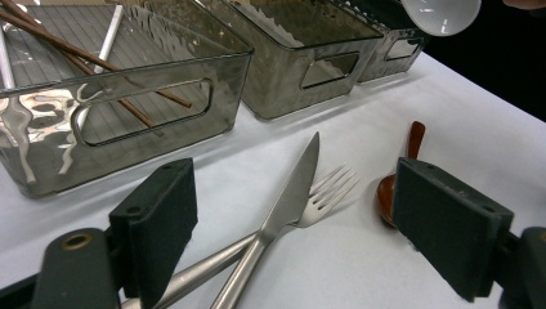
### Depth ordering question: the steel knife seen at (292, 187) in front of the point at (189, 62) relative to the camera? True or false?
false

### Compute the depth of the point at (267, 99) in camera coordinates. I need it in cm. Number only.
25.0

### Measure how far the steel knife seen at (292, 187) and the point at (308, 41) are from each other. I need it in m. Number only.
0.254

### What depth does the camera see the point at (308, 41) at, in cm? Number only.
38.4

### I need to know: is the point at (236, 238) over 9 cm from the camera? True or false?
true

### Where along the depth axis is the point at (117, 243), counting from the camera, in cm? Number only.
6.5

